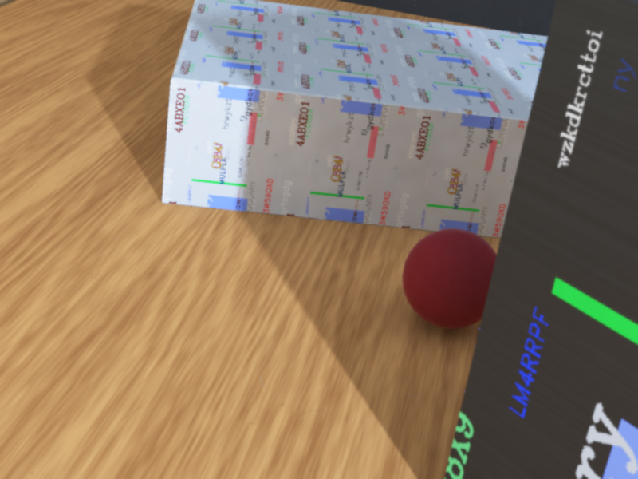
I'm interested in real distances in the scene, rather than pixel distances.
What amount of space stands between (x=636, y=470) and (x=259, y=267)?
0.717 feet

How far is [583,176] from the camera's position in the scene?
0.819ft

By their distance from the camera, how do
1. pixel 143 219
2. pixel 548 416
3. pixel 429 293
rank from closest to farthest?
pixel 548 416
pixel 429 293
pixel 143 219

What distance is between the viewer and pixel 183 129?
1.536 feet

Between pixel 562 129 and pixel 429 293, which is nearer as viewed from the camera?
pixel 562 129

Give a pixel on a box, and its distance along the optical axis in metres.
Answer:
[348, 116], 0.468 metres

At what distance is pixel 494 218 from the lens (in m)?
0.494

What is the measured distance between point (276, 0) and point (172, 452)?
61.7 cm

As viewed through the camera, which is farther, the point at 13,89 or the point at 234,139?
the point at 13,89

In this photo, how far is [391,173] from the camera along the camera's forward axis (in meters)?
0.482

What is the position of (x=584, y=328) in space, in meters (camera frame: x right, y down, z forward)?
(0.066, 0.022, 0.258)

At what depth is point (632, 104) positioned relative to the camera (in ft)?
0.771

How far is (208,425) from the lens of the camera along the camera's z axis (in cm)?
33.7

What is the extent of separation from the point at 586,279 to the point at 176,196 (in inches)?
10.47

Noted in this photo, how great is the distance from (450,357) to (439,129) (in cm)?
12.3

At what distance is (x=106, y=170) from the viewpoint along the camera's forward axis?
51.0 cm

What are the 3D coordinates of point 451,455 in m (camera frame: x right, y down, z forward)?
(0.039, 0.064, 0.305)

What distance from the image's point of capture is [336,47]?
1.766 ft
